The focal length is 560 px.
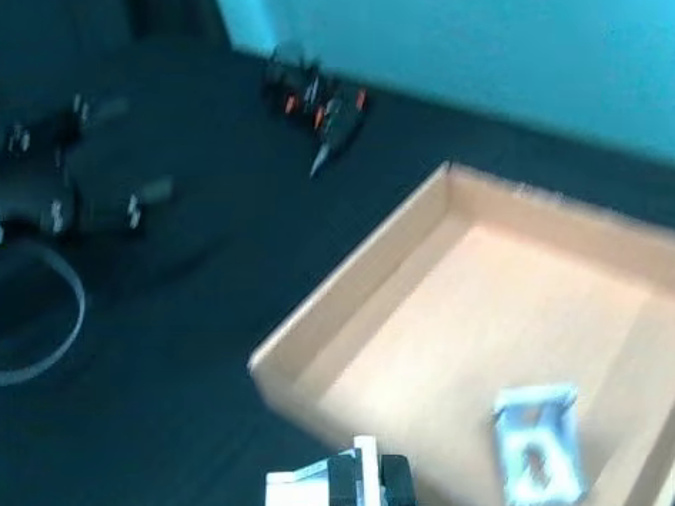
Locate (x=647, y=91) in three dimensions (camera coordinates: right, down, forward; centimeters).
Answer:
(37.4, -19.5, 69.0)

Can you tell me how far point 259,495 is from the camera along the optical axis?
290 millimetres

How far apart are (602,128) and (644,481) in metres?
0.602

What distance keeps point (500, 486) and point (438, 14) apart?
2.364ft

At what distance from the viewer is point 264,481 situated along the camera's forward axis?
0.295 metres

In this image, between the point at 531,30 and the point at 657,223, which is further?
the point at 531,30

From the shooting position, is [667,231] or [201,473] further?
[667,231]

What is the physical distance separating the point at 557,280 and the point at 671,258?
6.5 centimetres

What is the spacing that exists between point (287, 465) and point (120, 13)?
28.64 inches

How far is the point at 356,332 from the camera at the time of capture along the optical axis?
1.173 feet

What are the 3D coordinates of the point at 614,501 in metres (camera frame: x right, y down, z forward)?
(0.131, 0.118, 0.263)

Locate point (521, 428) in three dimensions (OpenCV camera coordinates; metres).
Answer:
(0.096, 0.091, 0.290)

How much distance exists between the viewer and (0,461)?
32.6 centimetres

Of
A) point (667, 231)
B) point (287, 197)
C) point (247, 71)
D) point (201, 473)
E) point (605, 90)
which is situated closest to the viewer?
point (201, 473)

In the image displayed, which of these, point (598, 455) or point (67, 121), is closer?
point (598, 455)

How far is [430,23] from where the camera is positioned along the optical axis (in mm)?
844

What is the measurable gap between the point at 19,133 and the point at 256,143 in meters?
0.230

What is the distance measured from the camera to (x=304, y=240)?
432 millimetres

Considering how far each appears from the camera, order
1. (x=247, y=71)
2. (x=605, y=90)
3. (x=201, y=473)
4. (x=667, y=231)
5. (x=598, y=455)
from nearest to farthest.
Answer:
(x=598, y=455) < (x=201, y=473) < (x=667, y=231) < (x=247, y=71) < (x=605, y=90)

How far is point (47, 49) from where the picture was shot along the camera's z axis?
768 mm

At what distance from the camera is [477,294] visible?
366mm

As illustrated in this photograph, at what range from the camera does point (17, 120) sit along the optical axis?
2.176 ft

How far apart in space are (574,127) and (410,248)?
0.505 metres
